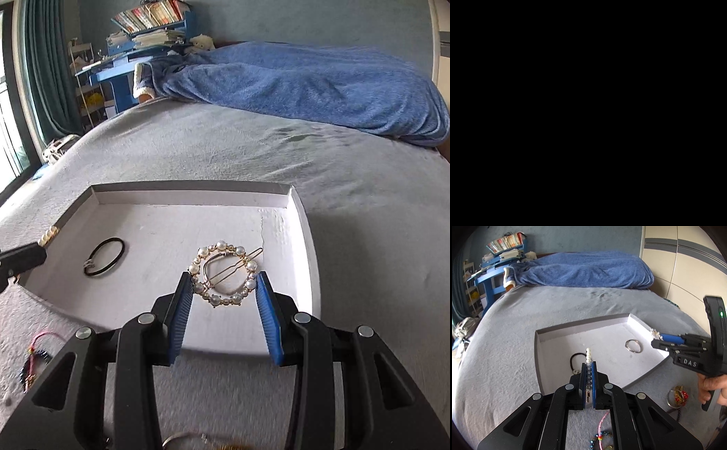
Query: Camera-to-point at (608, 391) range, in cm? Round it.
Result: approximately 7 cm
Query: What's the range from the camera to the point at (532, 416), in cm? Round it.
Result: approximately 5 cm
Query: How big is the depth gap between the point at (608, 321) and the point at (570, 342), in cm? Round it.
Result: approximately 5 cm
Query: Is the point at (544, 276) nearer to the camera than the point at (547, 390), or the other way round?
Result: the point at (547, 390)
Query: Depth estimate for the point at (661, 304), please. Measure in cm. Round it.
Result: approximately 61 cm
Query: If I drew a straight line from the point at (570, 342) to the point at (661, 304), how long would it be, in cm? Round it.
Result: approximately 73 cm
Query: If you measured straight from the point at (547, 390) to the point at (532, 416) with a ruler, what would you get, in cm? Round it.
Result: approximately 11 cm
